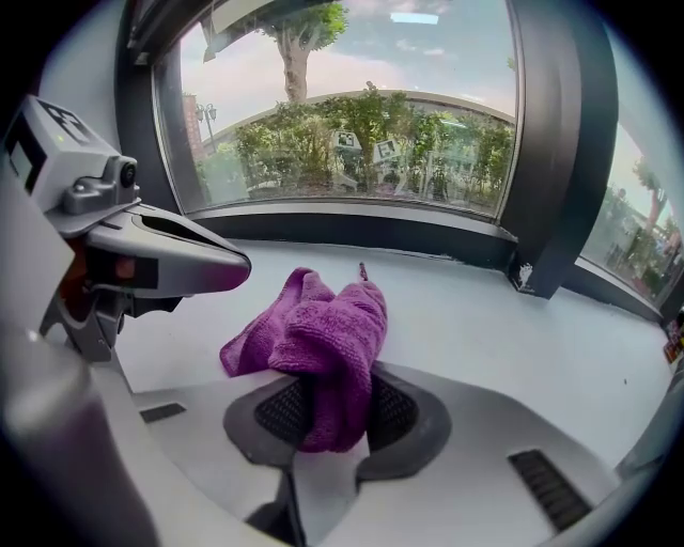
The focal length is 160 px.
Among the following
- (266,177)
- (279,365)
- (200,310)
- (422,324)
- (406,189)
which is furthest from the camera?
(266,177)

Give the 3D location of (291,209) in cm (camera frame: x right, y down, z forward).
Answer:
(-8.3, -11.6, 25.1)

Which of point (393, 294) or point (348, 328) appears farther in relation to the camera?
point (393, 294)

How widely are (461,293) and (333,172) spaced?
277mm

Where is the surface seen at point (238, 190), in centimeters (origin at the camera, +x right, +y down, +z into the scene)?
(-25.3, -21.9, 33.2)

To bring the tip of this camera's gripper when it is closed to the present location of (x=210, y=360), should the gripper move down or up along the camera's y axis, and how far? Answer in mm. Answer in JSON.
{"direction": "down", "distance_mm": 25}

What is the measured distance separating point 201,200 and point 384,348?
618 millimetres

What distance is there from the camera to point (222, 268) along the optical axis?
0.09 meters

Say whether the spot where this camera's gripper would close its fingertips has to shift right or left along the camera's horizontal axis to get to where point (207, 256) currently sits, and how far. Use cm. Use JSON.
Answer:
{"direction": "left", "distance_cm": 7.2}

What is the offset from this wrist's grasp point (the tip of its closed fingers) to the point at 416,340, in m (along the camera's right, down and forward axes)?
(0.072, 0.000, 0.021)

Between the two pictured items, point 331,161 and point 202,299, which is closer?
point 202,299

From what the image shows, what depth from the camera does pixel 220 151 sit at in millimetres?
277

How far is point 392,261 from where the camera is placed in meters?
0.21

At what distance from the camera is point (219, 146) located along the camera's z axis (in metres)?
0.27

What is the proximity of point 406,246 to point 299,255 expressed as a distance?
0.16 metres

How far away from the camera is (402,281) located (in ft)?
0.60

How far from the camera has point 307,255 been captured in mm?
236

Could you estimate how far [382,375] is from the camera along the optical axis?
0.07m

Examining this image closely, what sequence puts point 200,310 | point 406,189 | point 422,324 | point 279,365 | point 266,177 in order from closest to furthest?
point 279,365, point 422,324, point 200,310, point 406,189, point 266,177

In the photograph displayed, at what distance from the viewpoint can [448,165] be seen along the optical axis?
0.20 m

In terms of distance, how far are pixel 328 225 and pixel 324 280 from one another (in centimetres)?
9.1

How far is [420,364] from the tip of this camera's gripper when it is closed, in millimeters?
71

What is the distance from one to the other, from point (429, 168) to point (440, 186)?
0.117 ft

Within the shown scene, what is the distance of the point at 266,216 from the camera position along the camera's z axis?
0.25 metres

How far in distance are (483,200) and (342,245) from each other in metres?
0.26

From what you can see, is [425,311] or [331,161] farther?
[331,161]

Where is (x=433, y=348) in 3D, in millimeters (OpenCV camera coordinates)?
(78, 59, 120)
